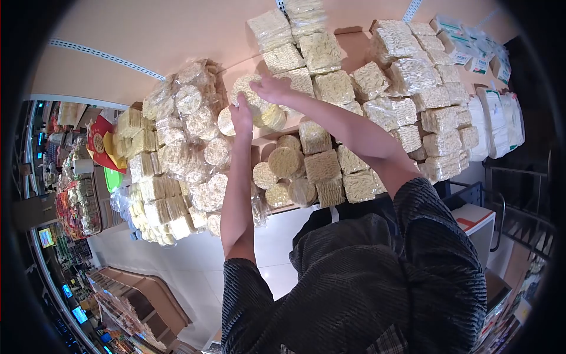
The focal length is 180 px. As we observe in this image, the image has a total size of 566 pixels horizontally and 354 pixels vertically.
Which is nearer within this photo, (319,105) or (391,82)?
(319,105)

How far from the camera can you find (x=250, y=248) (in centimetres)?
40.1

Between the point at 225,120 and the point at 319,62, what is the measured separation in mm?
379

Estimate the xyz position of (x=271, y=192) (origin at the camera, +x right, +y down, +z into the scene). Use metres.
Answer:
(-0.071, 0.045, 0.867)

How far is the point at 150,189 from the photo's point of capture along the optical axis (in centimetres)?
68.7

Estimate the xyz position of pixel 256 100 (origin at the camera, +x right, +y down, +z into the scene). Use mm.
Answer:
(-83, -234, 472)

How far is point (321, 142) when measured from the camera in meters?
0.65

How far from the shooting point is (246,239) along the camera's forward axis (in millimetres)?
397

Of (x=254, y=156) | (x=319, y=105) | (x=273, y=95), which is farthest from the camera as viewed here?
(x=254, y=156)

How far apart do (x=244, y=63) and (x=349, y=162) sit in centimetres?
65.3

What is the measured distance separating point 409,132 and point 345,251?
572 mm

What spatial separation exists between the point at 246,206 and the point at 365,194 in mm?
455

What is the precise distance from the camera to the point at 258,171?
2.580 feet

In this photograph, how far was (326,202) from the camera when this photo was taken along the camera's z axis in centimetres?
75.1

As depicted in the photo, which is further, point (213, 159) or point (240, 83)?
point (213, 159)

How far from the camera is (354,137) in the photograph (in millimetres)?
319

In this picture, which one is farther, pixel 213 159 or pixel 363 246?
pixel 213 159

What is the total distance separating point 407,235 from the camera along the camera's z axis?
21.8 cm

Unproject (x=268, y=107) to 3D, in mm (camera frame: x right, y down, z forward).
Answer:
(-54, -234, 527)

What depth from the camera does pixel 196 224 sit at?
2.749 ft

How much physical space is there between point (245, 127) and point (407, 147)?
2.088ft

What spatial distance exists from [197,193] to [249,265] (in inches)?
20.32

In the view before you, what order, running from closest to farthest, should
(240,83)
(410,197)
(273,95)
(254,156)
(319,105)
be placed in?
1. (410,197)
2. (319,105)
3. (273,95)
4. (240,83)
5. (254,156)
